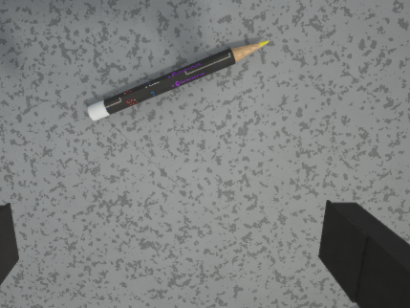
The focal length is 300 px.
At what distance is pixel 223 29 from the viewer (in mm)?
179

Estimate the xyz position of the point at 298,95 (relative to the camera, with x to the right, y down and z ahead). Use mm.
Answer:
(57, -36, 194)

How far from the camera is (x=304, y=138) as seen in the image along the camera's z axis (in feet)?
0.663

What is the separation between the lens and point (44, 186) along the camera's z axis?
0.645ft

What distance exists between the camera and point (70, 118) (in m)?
0.185

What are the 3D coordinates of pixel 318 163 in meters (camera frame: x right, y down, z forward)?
(0.073, 0.005, 0.207)

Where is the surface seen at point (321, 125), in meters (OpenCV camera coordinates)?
(0.073, -0.018, 0.200)

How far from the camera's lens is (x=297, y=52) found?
186 mm

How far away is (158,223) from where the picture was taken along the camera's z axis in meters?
0.211

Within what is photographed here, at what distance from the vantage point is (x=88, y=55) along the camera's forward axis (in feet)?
0.576

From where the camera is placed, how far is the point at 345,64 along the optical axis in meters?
0.191

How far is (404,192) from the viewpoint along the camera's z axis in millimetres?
218
